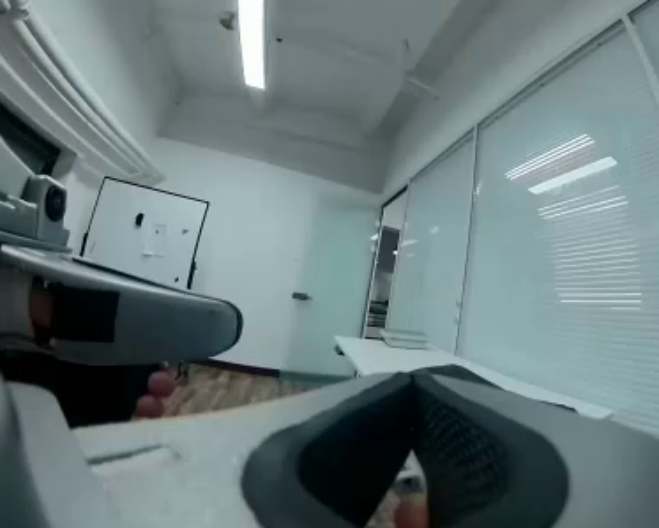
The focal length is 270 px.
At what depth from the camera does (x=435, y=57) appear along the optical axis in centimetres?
209.5

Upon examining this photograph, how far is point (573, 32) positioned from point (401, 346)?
194.7cm

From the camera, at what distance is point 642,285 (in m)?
0.429

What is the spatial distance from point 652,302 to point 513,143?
107.1 cm

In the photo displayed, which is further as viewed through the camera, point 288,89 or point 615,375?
point 288,89

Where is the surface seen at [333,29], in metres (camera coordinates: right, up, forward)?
(-0.123, 2.209, 2.071)

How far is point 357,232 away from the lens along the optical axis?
3.420 meters

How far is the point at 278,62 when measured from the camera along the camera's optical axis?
2675mm

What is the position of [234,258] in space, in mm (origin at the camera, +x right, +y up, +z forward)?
(-1115, 54, 3224)

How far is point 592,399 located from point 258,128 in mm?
4009

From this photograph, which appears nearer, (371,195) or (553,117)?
(553,117)

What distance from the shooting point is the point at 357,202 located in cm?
345.9

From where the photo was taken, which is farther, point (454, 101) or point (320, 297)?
point (320, 297)

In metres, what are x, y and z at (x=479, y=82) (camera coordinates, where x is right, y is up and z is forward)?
(1.025, 1.370, 1.492)

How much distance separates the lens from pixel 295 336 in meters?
3.260

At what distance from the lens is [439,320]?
5.072 feet

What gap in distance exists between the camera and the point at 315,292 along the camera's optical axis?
3313 millimetres

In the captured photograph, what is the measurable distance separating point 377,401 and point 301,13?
9.904ft

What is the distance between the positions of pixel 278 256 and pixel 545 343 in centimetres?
290.4

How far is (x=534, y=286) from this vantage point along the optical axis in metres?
0.864

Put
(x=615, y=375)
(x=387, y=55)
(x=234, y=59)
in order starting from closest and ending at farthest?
(x=615, y=375)
(x=387, y=55)
(x=234, y=59)

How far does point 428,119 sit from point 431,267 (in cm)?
165.5

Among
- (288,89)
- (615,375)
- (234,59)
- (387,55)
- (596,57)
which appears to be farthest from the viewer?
(288,89)
